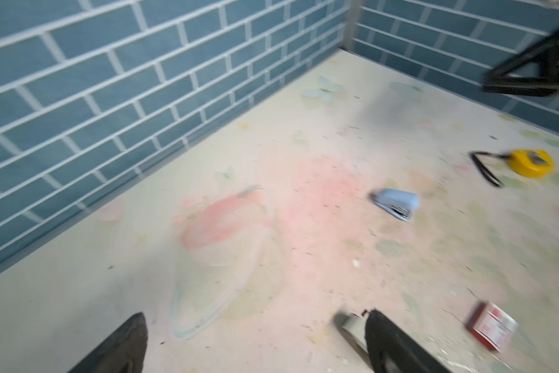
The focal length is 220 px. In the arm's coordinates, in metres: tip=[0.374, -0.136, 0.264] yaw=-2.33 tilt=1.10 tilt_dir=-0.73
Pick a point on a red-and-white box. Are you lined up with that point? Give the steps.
Red-and-white box: pixel (493, 326)
Where the gripper would land if lowered straight down: (262, 353)
Error right in the picture ≈ 0.313 m
Error up in the picture ≈ 0.024 m
Picture right, in the arm's axes = (cos(yaw), sin(yaw)) = (cos(-2.33), sin(-2.33)) = (-0.688, -0.725)
Picture up, in the arm's axes = (-sin(yaw), cos(yaw)) = (0.725, -0.688)
Move = error right * picture right + error up * picture up = 0.313 * (-0.688, -0.725) + 0.024 * (0.725, -0.688) = (-0.198, -0.243) m
New position = tip + move = (0.374, -0.136) + (-0.198, -0.243) = (0.176, -0.379) m
Distance to move = sqrt((-0.198)^2 + (-0.243)^2) = 0.313 m
Lined up (within 0.02 m)? 0.313 >= 0.02, so no
